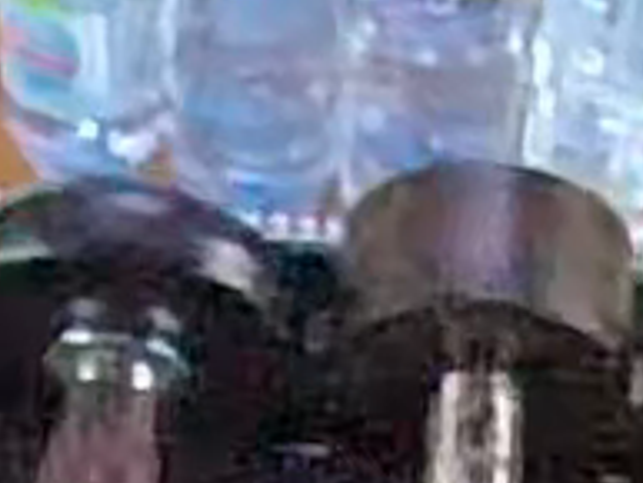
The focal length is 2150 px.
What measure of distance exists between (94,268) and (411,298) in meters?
0.09

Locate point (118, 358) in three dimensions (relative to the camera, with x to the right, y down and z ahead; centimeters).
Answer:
(-5.9, 3.4, 63.6)

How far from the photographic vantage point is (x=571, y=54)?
2.515 feet

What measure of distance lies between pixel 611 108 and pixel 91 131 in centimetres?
22.3

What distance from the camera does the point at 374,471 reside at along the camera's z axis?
645mm

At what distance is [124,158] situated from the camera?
0.86 metres

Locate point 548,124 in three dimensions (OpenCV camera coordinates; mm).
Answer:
(82, -42, 774)

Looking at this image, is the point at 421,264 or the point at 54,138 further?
the point at 54,138

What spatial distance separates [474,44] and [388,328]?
0.546 feet

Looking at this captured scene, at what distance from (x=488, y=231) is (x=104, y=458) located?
13.0 cm

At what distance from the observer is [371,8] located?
767mm

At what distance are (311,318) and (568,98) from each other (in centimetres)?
17.0

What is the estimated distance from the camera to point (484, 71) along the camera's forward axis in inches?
30.39

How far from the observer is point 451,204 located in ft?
2.10

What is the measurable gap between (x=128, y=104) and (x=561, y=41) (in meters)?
0.17

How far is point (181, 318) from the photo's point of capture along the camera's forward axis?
0.64m

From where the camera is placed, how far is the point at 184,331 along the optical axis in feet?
2.10

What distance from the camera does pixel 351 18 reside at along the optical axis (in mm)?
773

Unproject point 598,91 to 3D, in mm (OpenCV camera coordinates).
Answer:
(99, -54, 766)
